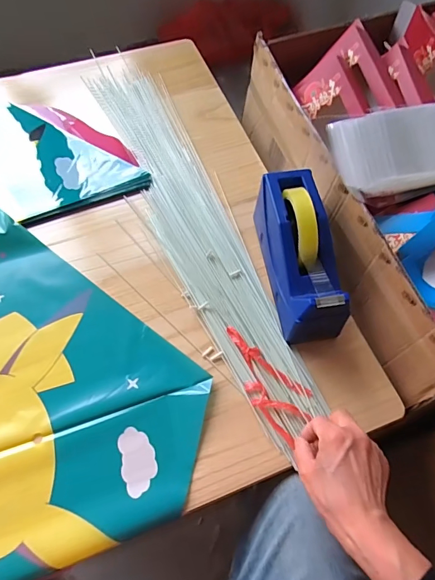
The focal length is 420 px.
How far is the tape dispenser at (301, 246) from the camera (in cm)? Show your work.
Edges: (277, 171), (322, 339)
True span ≈ 21.6 cm
Apparent span = √((322 − 277)² + (339 − 171)²) = 174 px
Distance from the camera = focal length × true span / apparent span = 420 × 21.6 / 174 = 52.1 cm
